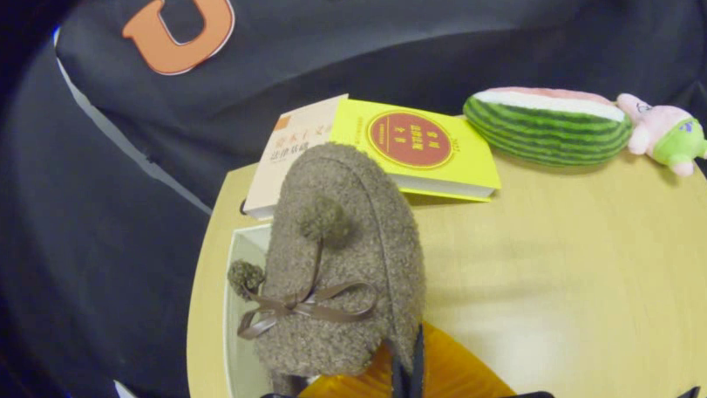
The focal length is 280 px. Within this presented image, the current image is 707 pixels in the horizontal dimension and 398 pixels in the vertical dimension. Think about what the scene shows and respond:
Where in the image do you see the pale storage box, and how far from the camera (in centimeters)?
(243, 348), 25.5 centimeters

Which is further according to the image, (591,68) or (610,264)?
(591,68)

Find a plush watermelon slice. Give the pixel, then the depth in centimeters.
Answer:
(547, 127), 31.9 centimeters

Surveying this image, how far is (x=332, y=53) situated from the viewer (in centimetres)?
53.9

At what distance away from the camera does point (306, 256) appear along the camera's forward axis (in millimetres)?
122

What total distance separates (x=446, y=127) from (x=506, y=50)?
0.287 meters

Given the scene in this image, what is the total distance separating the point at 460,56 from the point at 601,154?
372 millimetres

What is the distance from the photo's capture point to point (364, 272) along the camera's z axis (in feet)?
0.388

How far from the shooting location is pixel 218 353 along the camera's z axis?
43.1 centimetres

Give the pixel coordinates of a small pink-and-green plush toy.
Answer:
[669, 133]

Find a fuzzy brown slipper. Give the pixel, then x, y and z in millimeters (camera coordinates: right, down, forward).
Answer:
(351,262), at (-1, 31, 120)

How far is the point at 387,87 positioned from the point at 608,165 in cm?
50.7

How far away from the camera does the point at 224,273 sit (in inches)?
21.73

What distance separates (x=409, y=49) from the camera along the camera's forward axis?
50.8 centimetres

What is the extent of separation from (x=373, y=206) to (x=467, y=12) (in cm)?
55.9

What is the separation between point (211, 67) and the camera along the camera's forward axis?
57.1 centimetres

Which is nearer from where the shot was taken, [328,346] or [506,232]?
[328,346]

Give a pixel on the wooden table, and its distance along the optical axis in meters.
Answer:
(607, 278), 0.253 meters

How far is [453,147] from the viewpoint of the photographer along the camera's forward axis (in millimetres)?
417

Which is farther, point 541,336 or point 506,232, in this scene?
point 506,232

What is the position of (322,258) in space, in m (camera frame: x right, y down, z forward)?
(-0.014, 0.030, 0.121)

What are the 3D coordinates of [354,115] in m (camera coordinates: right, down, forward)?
(-0.003, -0.155, 0.439)
